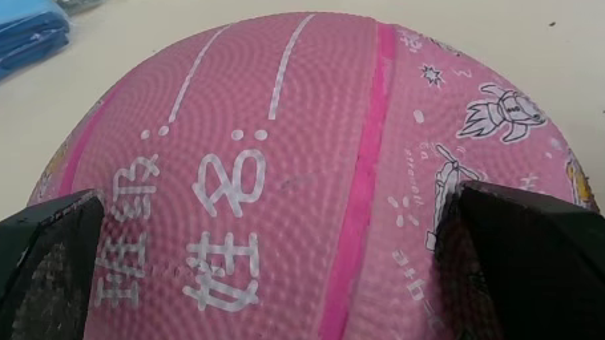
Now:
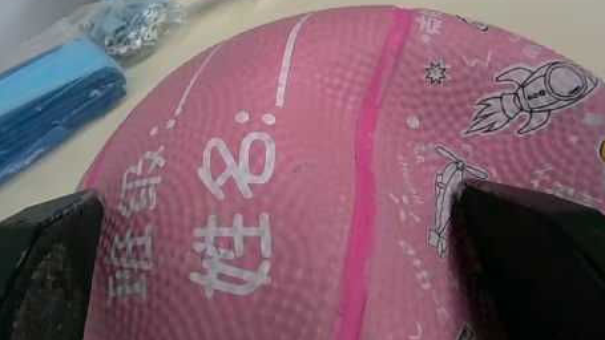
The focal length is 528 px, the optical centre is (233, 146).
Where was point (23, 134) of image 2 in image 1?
out of view
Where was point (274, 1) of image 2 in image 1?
out of view
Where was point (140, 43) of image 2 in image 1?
out of view
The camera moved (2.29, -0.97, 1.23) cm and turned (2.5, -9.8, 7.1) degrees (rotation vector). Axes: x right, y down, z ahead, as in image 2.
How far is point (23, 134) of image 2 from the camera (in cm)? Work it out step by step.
Match in image 1: out of view, so can't triangulate
Depth ≈ 44.1 cm
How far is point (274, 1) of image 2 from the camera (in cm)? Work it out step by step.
Match in image 1: out of view, so can't triangulate
Depth ≈ 52.6 cm
